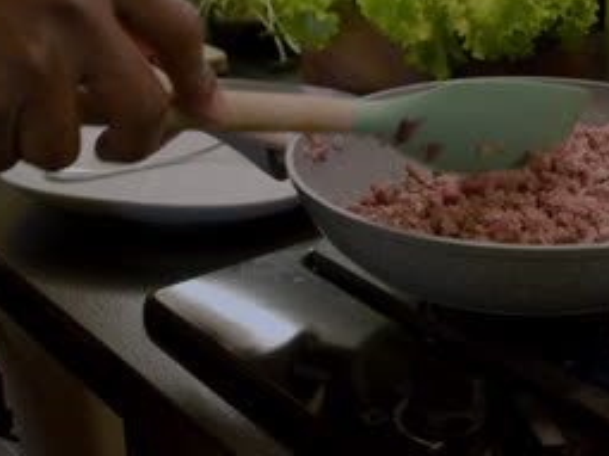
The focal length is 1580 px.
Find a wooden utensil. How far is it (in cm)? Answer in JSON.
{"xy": [428, 118], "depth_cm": 88.3}
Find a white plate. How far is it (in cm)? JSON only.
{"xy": [165, 185], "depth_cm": 105.1}
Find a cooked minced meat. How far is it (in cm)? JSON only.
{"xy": [567, 192], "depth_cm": 91.6}
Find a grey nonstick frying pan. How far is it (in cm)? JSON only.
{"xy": [536, 261], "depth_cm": 79.7}
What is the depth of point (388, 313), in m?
0.893
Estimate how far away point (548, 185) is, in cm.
92.1
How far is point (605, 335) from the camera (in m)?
0.866
